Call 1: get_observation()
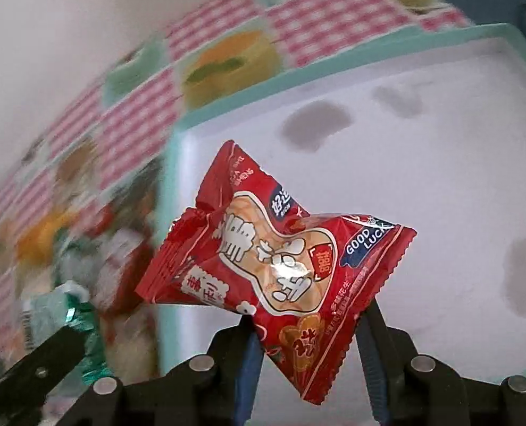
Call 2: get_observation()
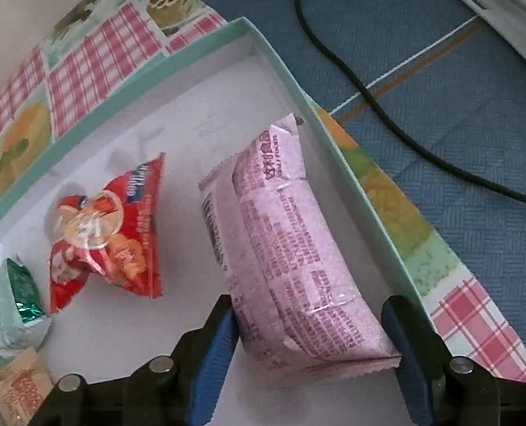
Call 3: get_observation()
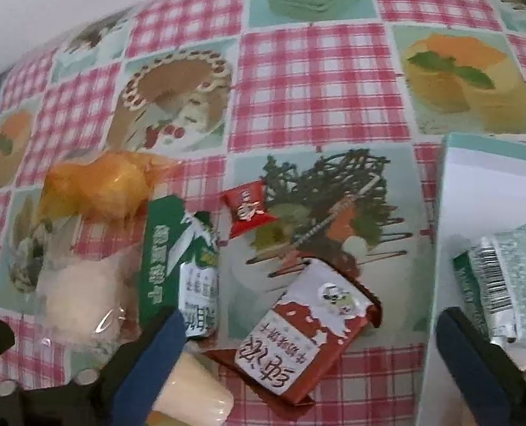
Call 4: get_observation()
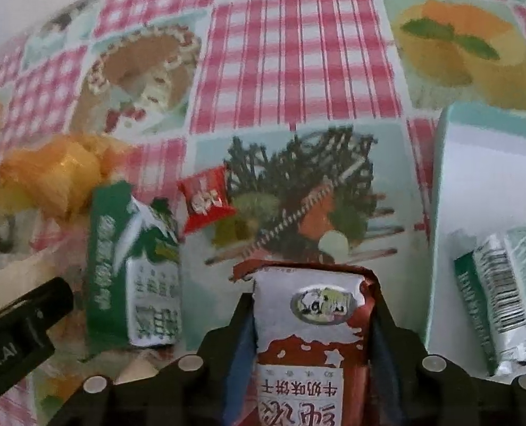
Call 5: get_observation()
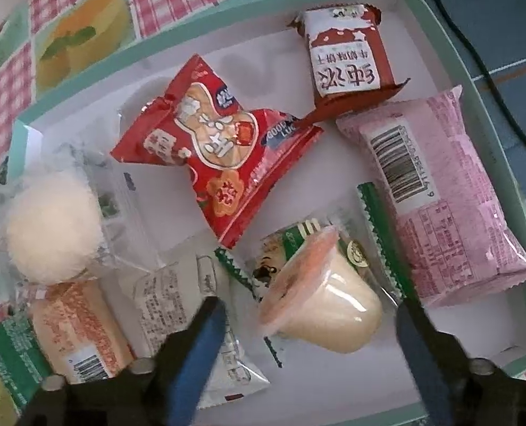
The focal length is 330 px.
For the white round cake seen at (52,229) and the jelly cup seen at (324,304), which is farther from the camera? the white round cake
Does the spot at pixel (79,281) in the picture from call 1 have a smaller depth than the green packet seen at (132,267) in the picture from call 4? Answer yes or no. no
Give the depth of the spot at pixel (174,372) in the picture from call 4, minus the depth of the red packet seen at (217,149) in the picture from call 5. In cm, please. -6.3 cm
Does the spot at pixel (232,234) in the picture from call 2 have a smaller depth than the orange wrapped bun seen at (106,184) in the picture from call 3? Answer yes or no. yes
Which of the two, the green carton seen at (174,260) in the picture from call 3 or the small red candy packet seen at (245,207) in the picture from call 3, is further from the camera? the small red candy packet
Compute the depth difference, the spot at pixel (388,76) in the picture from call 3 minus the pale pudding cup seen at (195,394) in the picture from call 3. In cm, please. 7.7 cm
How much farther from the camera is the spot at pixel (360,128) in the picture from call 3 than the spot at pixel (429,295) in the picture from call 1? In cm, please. 4.1 cm
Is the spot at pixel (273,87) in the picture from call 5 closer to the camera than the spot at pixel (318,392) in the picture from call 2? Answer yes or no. no
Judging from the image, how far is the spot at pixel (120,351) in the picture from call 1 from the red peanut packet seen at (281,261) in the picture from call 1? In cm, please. 18.7 cm
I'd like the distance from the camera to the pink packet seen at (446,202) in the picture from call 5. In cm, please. 11.4 cm
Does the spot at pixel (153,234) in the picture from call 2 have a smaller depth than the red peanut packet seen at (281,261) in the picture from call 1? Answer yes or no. no
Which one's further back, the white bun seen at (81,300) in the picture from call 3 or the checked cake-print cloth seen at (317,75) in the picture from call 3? the checked cake-print cloth
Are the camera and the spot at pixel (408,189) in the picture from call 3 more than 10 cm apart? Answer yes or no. yes
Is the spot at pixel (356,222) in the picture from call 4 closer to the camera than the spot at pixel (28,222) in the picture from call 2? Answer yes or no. yes
